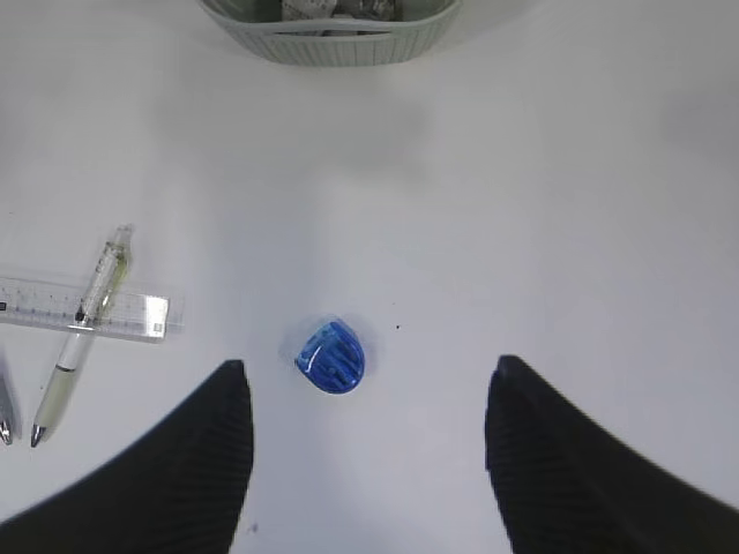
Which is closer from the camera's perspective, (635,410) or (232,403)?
(232,403)

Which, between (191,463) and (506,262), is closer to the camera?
(191,463)

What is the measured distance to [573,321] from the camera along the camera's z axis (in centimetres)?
36.6

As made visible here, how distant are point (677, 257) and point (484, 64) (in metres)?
0.176

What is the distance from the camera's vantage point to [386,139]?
14.61 inches

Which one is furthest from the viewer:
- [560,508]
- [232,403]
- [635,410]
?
[635,410]

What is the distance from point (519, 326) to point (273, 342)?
160 millimetres

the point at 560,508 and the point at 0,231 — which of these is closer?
the point at 560,508

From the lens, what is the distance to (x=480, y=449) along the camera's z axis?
1.199ft

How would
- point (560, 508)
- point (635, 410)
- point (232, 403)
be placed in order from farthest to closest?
point (635, 410), point (232, 403), point (560, 508)

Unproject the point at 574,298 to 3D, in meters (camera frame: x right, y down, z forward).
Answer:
(0.131, 0.028, 0.366)

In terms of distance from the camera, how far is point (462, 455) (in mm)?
365

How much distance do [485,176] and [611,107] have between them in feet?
0.301

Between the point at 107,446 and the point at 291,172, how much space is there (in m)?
0.214

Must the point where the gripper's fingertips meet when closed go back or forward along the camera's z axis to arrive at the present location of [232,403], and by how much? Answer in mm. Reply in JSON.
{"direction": "back", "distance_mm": 19}

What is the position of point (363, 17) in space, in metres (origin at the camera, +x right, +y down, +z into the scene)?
(-0.006, -0.154, 0.369)

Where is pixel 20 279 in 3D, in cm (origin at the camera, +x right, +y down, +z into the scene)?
(-22.9, 1.6, 37.3)

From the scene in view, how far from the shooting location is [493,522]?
14.33 inches

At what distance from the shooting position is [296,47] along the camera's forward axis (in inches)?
12.05

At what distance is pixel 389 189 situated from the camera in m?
0.370

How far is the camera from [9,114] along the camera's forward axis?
376mm

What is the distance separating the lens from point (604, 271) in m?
0.366

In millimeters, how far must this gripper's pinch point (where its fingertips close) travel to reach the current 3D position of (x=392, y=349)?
250

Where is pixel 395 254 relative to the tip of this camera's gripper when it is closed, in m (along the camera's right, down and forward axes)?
(0.017, -0.026, 0.248)

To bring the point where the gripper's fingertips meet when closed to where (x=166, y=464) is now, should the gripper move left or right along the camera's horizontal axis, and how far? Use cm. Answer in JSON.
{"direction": "left", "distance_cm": 2.7}

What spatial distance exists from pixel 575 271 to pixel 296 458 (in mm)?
217

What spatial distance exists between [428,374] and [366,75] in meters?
0.199
